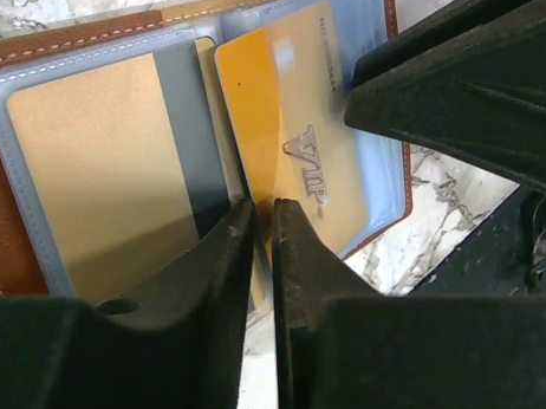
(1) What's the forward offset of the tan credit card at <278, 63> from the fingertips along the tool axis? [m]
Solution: Roughly 0.03m
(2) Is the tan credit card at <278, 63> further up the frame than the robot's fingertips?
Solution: Yes
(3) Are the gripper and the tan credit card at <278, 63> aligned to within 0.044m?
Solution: Yes
